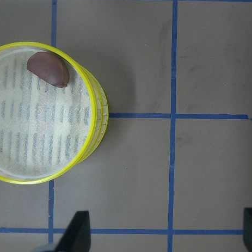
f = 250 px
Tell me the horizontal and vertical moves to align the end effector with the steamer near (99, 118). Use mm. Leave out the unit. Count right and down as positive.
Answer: [-91, -39]
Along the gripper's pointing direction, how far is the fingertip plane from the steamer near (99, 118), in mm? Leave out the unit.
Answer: 271
